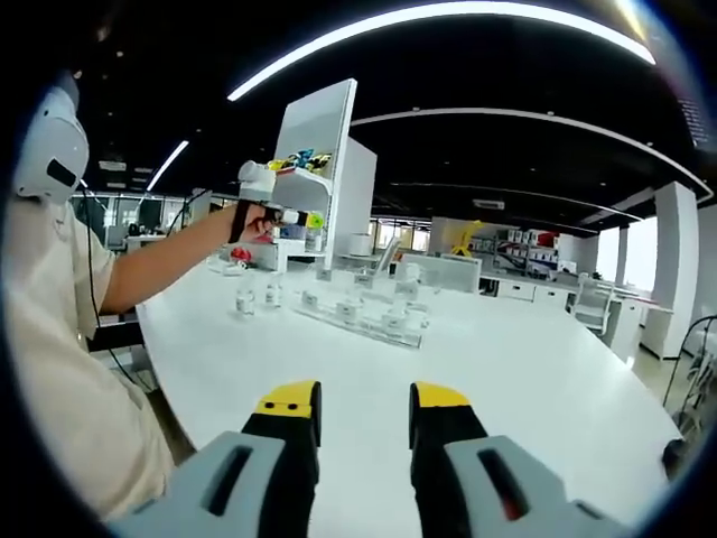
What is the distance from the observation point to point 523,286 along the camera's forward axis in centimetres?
204.9

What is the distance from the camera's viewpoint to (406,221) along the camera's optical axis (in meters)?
5.349

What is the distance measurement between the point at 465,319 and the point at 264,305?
581 millimetres

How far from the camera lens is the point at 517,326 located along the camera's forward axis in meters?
0.621

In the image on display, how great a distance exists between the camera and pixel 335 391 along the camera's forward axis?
279 millimetres

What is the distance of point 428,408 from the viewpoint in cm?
8.0

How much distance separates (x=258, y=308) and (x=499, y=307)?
35.13 inches

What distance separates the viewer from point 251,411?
8.12 inches

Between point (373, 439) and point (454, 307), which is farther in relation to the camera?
point (454, 307)

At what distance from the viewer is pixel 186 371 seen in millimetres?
233

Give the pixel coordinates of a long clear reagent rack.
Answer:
[359,314]

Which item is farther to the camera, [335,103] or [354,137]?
[354,137]

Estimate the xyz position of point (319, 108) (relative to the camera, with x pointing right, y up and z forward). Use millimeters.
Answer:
(-345, 1153, 1388)

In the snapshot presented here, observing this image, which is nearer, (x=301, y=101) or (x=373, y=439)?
(x=373, y=439)

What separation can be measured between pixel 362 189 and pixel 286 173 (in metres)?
2.676

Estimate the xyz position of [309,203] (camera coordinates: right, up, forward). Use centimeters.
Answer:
(-35.6, 40.4, 138.2)

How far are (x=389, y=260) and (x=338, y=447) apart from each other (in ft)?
5.859

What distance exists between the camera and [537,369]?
34.5 centimetres
